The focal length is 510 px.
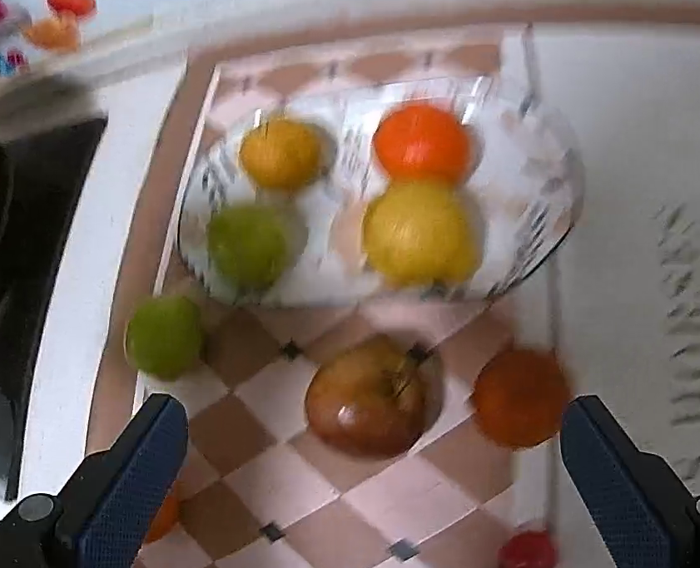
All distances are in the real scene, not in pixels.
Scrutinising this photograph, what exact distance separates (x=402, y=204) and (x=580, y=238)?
12.4 cm

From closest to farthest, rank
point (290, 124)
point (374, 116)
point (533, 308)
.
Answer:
point (533, 308), point (290, 124), point (374, 116)

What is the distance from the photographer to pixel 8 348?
0.417 m

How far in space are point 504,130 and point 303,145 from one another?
13.8cm

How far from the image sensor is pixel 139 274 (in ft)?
1.312

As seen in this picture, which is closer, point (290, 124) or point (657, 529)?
point (657, 529)

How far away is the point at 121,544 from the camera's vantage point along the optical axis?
0.256ft

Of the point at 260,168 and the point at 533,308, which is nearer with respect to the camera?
the point at 533,308

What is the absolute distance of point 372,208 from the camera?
283mm

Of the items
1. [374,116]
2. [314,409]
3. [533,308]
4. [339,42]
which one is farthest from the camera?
[339,42]

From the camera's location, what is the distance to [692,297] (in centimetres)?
27.1

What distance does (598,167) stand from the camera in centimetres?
31.9

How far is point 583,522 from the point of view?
0.817ft

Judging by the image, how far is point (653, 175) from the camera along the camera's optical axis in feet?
0.996

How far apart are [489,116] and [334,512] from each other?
11.11 inches

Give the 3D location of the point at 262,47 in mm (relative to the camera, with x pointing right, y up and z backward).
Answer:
(-87, 227, -456)

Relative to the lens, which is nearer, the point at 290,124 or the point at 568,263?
the point at 568,263

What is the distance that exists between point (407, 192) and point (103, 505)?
0.233 m

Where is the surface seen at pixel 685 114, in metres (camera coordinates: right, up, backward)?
(0.251, 0.125, -0.310)

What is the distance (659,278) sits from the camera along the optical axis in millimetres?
282

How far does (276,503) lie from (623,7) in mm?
480

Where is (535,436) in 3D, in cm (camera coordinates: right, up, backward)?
(9.2, -7.7, -23.8)

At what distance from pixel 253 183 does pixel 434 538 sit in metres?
0.260
